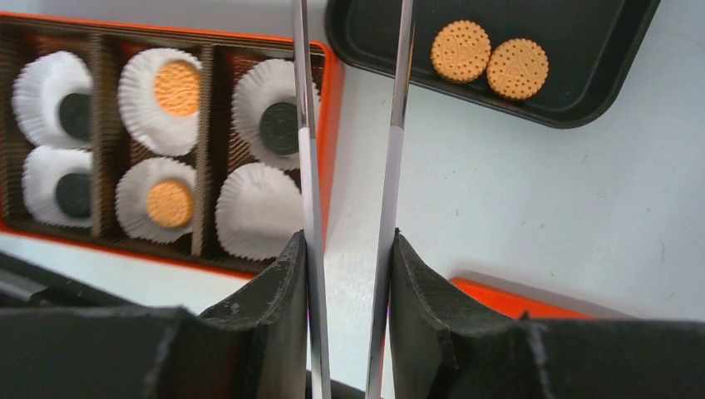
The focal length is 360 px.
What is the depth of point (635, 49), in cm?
26.5
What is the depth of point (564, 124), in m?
0.281
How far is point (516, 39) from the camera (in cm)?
29.7
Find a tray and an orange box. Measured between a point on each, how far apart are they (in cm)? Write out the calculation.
Tray: at (106, 43), depth ≈ 30.9 cm
Orange box: at (35, 31), depth ≈ 33.0 cm
Offset in the image plane ≈ 8.3 cm
Depth offset = 33.0 − 30.9 = 2.1 cm
Straight-line distance = √(offset in the image plane² + depth offset²) = √(8.3² + 2.1²) = 8.6 cm
